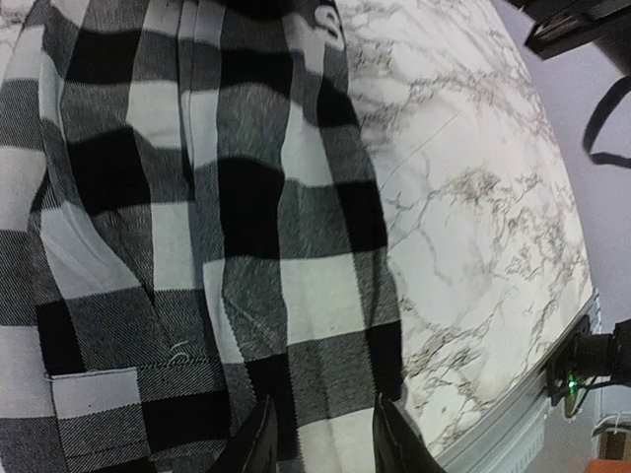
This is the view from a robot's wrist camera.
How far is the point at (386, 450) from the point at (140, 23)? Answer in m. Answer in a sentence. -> In the real scene, the point at (386, 450) and the point at (140, 23) are separated by 0.219 meters, point to point.
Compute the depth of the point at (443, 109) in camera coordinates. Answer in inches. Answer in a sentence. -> Relative to the camera, the point at (443, 109) sits at a depth of 11.5 inches.
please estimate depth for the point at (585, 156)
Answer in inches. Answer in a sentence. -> In camera coordinates, the point at (585, 156) has a depth of 18.4 inches.
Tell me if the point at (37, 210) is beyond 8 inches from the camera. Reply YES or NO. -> NO
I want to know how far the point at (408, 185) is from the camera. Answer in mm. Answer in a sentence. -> In camera coordinates, the point at (408, 185) has a depth of 243 millimeters.
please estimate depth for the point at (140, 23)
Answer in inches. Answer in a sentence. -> From the viewpoint of this photo, the point at (140, 23) is 5.4 inches away.
